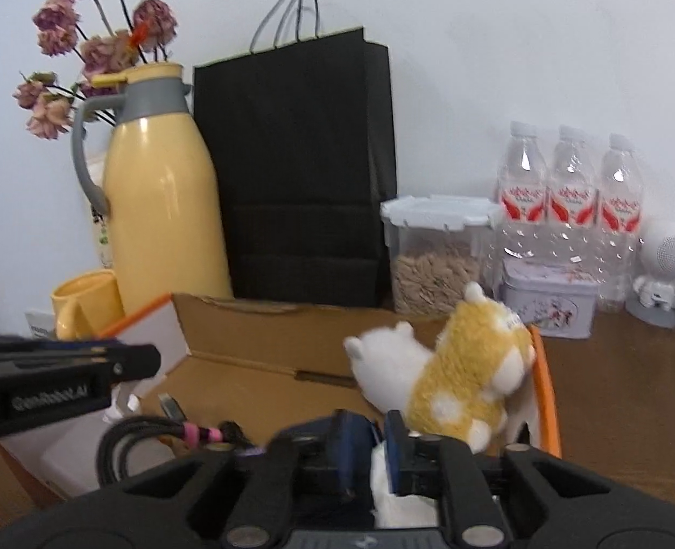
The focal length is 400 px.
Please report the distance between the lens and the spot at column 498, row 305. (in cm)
22.1 centimetres.

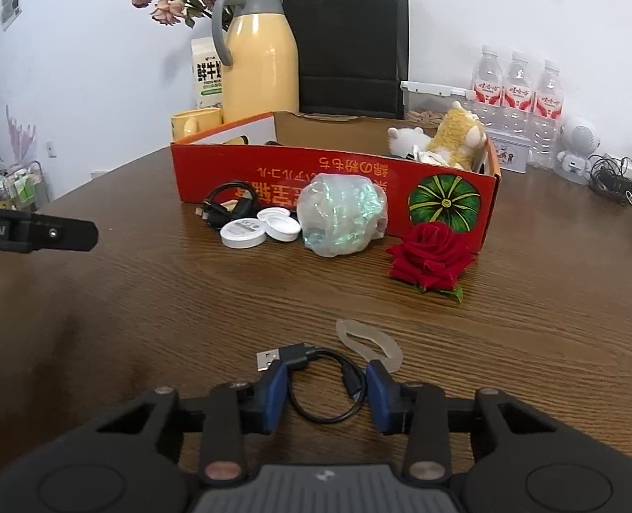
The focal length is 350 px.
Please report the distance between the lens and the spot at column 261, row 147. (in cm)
30.3 centimetres.

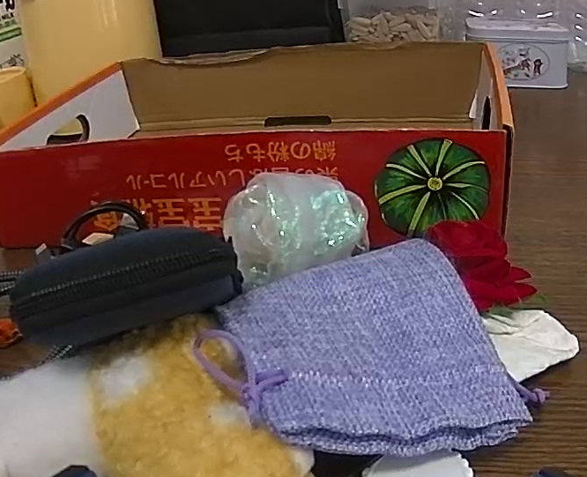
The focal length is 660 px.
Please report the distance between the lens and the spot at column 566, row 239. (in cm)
35.3 centimetres.

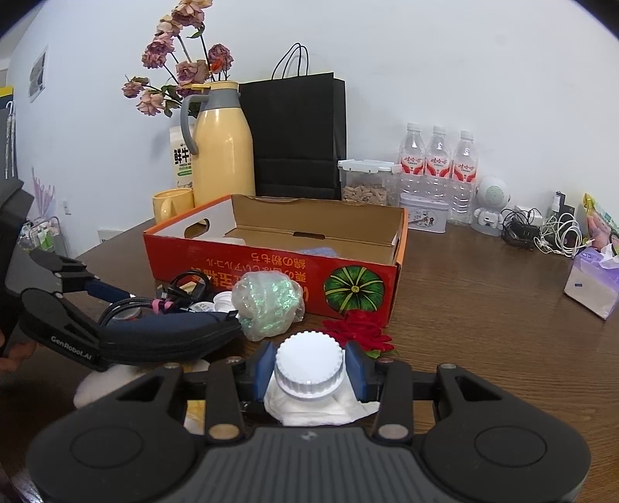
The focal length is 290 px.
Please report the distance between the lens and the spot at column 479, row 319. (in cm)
29.3 centimetres.

